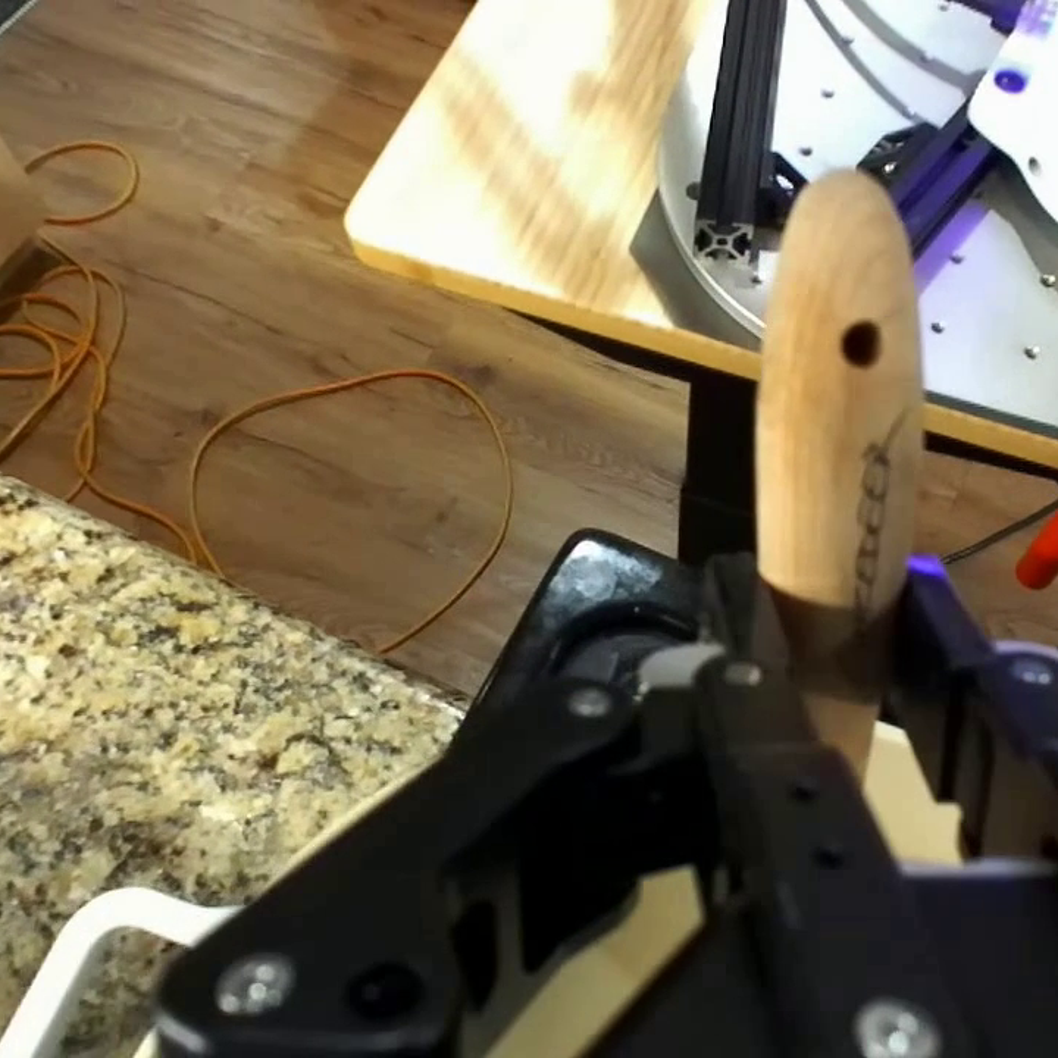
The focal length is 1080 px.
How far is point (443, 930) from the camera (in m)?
0.09
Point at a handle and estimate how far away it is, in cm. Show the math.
Pixel: (838, 391)
Edges: (756, 469), (916, 475)
Apparent size = √((916 − 756)² + (475 − 469)²) = 160 px
Physical size ≈ 2.2 cm
Distance from the camera = focal length × physical size ÷ apparent size = 1080 × 2.2 ÷ 160 = 14.8 cm
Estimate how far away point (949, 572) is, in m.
1.41
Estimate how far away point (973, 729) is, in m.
0.13
